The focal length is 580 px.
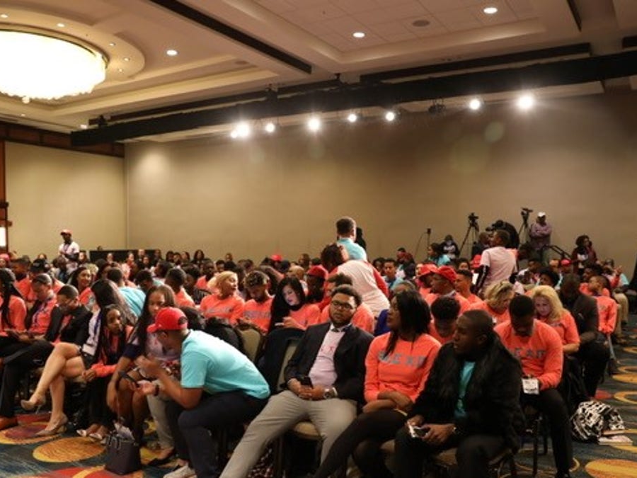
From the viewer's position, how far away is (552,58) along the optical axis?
8989mm

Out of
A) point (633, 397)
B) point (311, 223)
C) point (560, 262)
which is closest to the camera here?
point (633, 397)

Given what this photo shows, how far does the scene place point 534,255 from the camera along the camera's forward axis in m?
9.57

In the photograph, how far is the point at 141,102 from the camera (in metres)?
12.1

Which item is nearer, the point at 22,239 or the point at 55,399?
the point at 55,399

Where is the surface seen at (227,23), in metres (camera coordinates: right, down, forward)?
(-1.19, -2.82, 7.56)

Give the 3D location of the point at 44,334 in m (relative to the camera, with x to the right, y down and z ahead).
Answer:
(-2.31, 0.81, 4.91)

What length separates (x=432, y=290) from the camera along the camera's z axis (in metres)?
4.44

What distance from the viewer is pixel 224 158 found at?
15637 mm

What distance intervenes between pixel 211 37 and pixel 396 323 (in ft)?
19.7

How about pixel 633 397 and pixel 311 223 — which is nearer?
pixel 633 397

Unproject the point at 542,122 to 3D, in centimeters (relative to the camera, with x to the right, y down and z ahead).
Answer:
(449, -234, 1152)

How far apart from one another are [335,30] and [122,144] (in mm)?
10923

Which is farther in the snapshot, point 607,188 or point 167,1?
point 607,188

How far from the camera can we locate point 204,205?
16006 millimetres

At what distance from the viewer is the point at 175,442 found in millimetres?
3518

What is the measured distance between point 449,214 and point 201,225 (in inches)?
278

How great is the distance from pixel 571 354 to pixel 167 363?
2.79 m

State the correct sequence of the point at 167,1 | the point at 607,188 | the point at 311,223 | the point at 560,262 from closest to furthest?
the point at 167,1 < the point at 560,262 < the point at 607,188 < the point at 311,223

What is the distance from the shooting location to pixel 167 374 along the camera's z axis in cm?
319

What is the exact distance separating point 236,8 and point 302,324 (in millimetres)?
4382

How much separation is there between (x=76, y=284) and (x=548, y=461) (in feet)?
16.9

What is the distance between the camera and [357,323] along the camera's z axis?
3.95 metres
